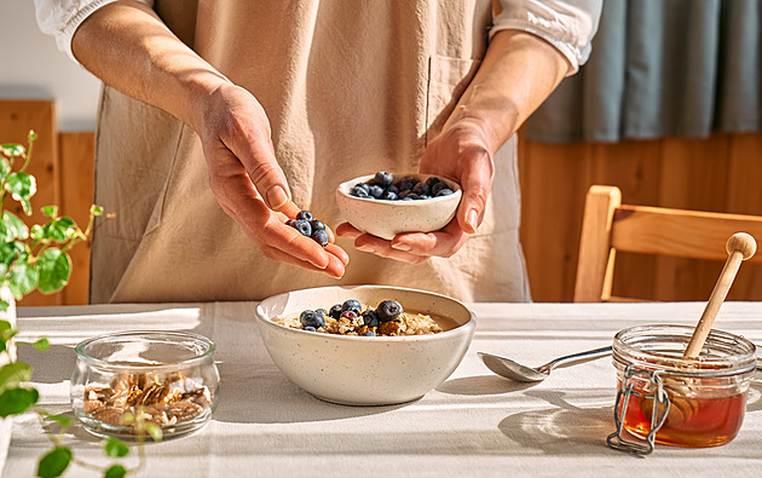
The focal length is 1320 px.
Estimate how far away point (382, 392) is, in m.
0.959
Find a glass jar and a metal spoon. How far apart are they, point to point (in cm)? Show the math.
Glass jar: at (144, 383), depth ≈ 90.7 cm
Metal spoon: at (540, 370), depth ≈ 103.9 cm
Offset across the image ≈ 28.7 cm
Depth offset = 103.9 - 90.7 = 13.2 cm
Total distance = √(offset across the image² + depth offset²) = √(28.7² + 13.2²) = 31.6 cm
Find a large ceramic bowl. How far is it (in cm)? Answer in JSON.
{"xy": [365, 353], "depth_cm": 94.2}
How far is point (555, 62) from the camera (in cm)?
137.4
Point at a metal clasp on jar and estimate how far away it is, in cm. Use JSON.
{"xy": [623, 409], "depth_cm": 91.2}
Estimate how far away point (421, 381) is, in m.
0.961
